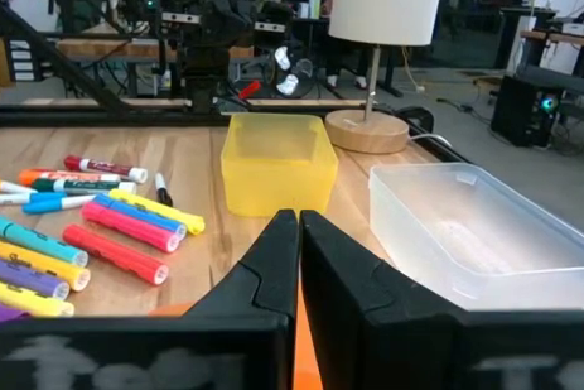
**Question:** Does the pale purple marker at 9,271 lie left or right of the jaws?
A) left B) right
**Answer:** A) left

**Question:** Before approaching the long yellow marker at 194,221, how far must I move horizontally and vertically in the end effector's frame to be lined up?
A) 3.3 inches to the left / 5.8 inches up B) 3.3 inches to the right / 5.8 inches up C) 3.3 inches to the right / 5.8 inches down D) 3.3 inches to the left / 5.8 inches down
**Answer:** D) 3.3 inches to the left / 5.8 inches down

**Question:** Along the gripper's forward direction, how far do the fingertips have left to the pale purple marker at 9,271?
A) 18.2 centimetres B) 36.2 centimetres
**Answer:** A) 18.2 centimetres

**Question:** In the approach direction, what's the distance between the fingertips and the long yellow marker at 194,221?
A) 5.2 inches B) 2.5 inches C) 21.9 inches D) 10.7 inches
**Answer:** D) 10.7 inches

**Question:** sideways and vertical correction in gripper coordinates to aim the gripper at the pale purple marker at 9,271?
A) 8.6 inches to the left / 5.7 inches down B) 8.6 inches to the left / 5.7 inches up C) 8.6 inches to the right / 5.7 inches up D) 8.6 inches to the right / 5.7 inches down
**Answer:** A) 8.6 inches to the left / 5.7 inches down

